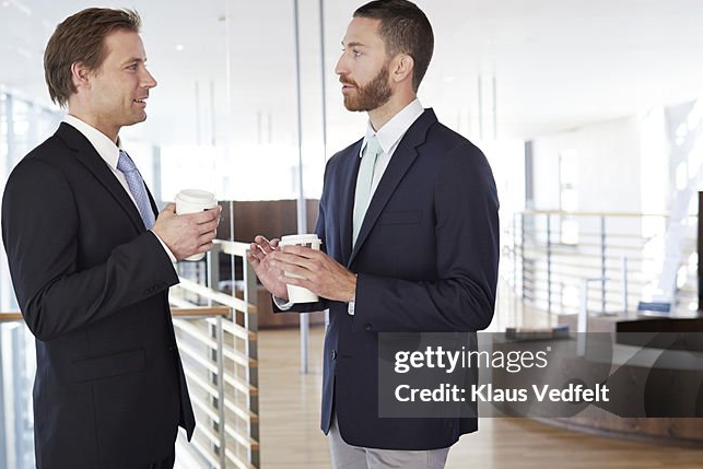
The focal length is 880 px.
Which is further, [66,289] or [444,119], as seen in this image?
[444,119]

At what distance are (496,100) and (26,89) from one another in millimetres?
10612

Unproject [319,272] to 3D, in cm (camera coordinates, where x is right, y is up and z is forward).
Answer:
(-6, -7, 168)

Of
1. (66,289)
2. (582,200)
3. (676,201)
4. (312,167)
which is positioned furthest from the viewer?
(582,200)

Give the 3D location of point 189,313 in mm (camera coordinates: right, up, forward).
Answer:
(-637, -310, 3439)

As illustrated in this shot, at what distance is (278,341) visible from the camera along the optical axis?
9.08 metres

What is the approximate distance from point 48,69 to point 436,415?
102 centimetres

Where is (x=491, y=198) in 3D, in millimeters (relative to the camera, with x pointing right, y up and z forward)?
(266, 69, 1727)

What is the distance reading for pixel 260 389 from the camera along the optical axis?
6.35 m

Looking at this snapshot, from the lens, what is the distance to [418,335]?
1.81 m

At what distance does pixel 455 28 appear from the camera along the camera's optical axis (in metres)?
7.85

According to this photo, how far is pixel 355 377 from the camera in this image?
181 cm

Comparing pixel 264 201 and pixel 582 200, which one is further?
pixel 582 200

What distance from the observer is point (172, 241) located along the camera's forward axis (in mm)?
1561

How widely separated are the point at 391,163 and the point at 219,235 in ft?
7.83

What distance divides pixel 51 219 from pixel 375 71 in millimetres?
716

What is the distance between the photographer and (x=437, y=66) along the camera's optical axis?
32.7 ft

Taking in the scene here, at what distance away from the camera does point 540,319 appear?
1128 cm

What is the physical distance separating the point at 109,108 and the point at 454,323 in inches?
31.0

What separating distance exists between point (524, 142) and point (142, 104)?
68.3 ft

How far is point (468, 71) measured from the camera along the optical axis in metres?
10.4

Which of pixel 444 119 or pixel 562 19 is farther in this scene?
pixel 444 119

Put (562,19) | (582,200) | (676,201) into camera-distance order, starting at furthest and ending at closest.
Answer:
(582,200) → (676,201) → (562,19)
